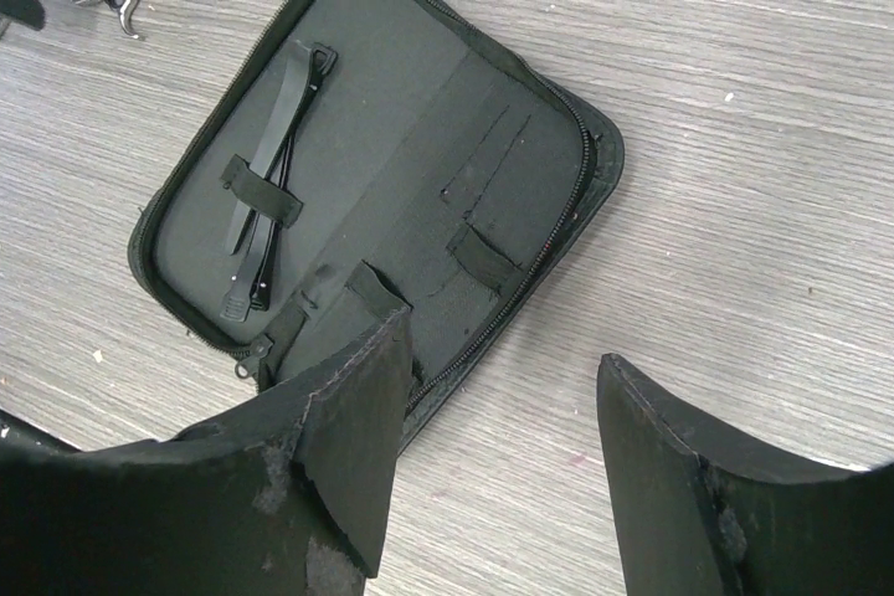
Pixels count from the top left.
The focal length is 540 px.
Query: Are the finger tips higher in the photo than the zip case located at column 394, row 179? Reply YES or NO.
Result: NO.
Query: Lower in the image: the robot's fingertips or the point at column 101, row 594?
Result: The point at column 101, row 594.
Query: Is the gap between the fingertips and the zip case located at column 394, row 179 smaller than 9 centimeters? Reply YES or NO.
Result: NO.
